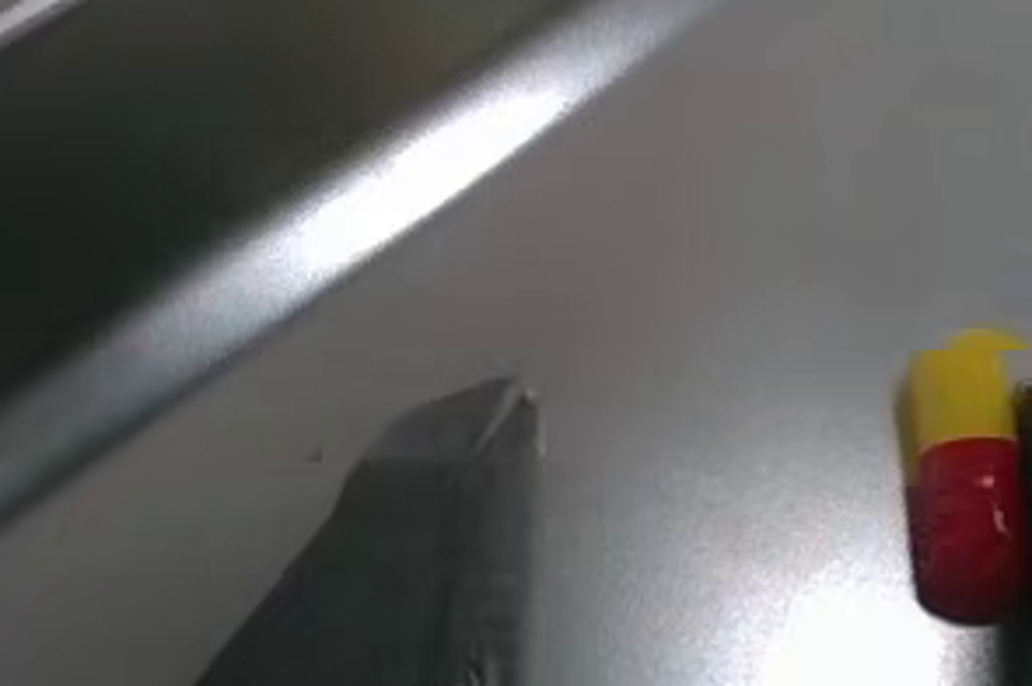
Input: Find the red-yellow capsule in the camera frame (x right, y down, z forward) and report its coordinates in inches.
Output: (0.8, 0.7, 3.8)
